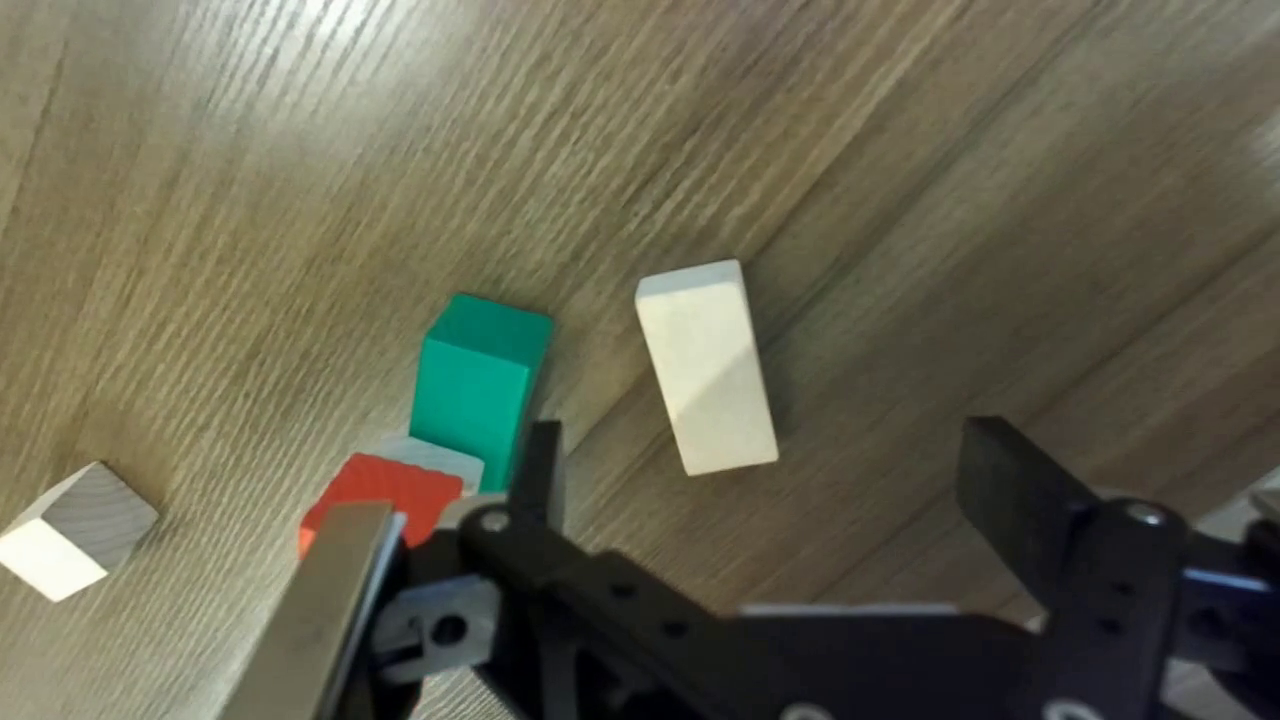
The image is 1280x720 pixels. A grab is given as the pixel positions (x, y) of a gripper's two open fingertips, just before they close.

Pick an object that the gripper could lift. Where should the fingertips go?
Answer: [[627, 378], [799, 345]]

